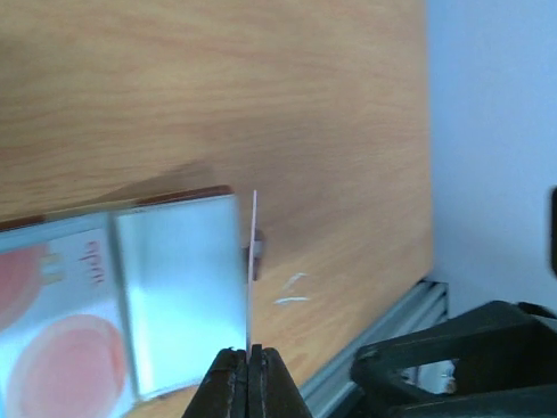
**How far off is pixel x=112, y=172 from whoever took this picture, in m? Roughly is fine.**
Roughly 0.20 metres.

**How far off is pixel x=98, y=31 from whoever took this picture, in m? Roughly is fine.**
Roughly 0.20 metres.

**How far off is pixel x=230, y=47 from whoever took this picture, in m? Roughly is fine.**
Roughly 0.27 metres.

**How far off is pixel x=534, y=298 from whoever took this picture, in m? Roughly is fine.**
Roughly 0.63 metres.

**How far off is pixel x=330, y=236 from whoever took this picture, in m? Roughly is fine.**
Roughly 0.38 metres.

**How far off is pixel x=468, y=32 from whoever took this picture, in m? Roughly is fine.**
Roughly 0.61 metres.

